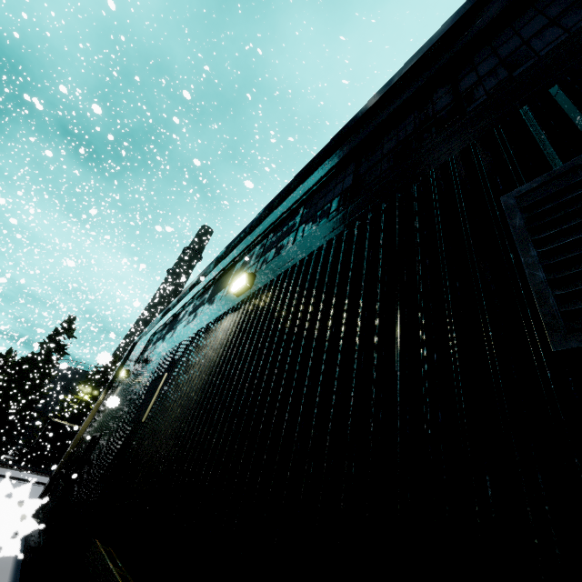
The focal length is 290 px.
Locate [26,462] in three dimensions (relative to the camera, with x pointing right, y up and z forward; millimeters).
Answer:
(-30695, -19918, 33812)

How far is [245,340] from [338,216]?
6.29ft

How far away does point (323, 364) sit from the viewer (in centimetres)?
224

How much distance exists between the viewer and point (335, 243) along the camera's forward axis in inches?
125

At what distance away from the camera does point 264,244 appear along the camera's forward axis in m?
6.15

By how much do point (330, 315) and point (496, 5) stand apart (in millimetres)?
3869

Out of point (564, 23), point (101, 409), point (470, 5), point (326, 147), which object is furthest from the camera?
point (101, 409)

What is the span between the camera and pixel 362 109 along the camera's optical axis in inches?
181

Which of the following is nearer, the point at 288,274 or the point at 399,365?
the point at 399,365

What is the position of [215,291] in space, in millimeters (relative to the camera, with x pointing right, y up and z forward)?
(-1916, -12, 7434)

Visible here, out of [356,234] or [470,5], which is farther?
[470,5]

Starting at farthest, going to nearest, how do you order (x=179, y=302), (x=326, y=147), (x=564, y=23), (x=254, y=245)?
(x=179, y=302), (x=254, y=245), (x=326, y=147), (x=564, y=23)

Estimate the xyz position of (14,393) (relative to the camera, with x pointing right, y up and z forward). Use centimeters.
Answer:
(-3836, -1417, 4031)

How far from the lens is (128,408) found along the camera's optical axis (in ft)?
24.6

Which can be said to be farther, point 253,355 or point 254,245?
point 254,245

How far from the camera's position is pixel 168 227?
13.6ft

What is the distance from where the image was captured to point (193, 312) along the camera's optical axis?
8352 millimetres

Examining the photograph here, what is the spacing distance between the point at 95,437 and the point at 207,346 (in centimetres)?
794

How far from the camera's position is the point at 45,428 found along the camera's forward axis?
111 feet

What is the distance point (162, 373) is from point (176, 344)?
745 millimetres

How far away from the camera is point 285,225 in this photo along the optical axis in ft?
18.4

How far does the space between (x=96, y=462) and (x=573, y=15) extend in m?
10.6

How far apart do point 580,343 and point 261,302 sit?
3286 millimetres
